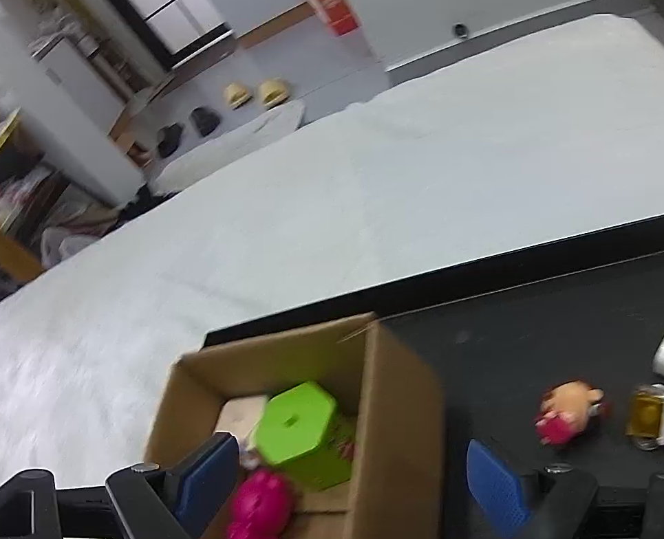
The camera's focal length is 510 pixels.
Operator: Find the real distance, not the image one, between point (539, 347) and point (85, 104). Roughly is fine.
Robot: Looks like 9 ft.
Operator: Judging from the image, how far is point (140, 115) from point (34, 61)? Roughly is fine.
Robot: Looks like 4 ft.
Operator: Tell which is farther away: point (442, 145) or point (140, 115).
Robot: The farther one is point (140, 115).
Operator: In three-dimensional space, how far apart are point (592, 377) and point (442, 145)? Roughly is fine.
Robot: It comes to 1 ft.
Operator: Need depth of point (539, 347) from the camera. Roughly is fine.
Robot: 1 ft from the camera.
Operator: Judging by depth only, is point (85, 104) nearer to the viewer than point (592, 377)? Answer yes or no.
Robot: No.
